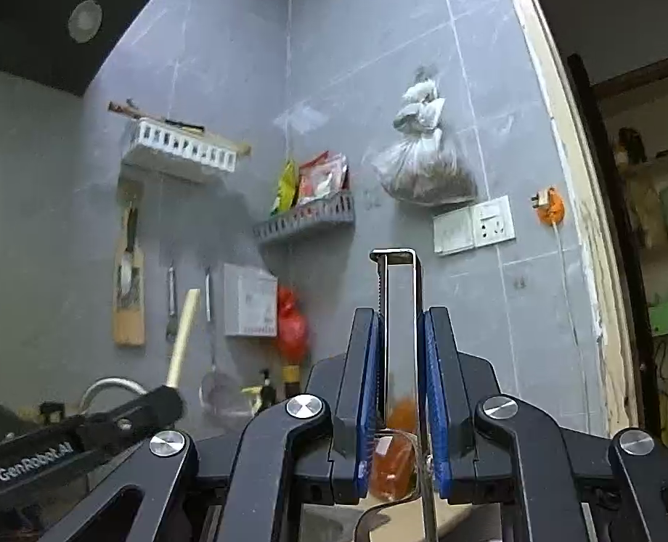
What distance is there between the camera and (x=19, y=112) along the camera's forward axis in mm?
716

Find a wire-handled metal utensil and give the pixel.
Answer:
(399,294)

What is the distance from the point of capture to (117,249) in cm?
86.2

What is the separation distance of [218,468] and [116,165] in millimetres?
966

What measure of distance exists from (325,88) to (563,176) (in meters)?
0.730

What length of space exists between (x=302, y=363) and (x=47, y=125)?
819 mm

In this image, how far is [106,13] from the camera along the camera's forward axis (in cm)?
59.5

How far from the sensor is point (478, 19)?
862 millimetres

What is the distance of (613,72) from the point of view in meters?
1.666

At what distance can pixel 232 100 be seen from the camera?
1.152m

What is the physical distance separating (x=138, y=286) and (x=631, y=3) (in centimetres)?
202.5

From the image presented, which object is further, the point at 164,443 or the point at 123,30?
the point at 123,30

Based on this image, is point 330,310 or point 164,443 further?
point 330,310

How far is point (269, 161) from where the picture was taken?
1.220 m

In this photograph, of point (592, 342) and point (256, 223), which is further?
point (256, 223)

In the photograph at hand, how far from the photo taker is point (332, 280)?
3.599 ft

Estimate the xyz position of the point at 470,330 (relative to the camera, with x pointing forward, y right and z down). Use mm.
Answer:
(836, 261, 120)

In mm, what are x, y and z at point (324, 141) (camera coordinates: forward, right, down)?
(1165, -30, -346)
